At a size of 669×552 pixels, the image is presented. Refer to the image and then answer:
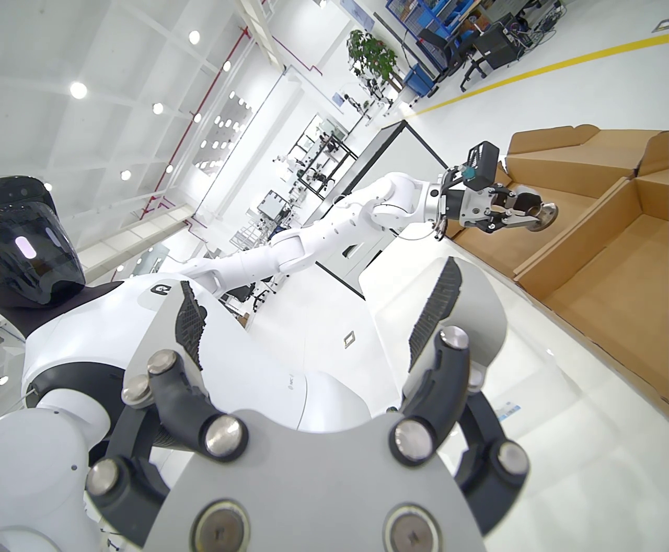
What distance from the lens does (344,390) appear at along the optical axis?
1.905 feet

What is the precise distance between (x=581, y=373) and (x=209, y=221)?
6.695m

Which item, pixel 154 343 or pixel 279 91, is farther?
pixel 279 91

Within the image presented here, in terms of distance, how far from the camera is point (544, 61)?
6.892ft

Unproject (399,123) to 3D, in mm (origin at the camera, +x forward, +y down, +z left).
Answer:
(983, -580, -306)

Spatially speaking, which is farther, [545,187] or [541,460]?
[545,187]

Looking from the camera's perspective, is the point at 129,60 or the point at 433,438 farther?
the point at 129,60

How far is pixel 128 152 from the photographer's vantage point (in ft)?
14.967

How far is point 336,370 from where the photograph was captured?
2.114 meters

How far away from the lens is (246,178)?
590.0 cm

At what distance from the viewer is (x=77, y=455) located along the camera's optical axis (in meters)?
0.257

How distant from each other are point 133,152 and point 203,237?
2153 millimetres

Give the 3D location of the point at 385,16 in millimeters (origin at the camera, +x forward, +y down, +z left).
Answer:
(3494, -3742, -949)

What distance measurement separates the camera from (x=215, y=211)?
6053 millimetres

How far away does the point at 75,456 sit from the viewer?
0.832 feet

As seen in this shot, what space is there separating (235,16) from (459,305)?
6868 millimetres

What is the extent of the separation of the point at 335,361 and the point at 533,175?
202.5 centimetres

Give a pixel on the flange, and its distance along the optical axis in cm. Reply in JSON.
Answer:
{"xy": [545, 214], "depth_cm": 40.0}
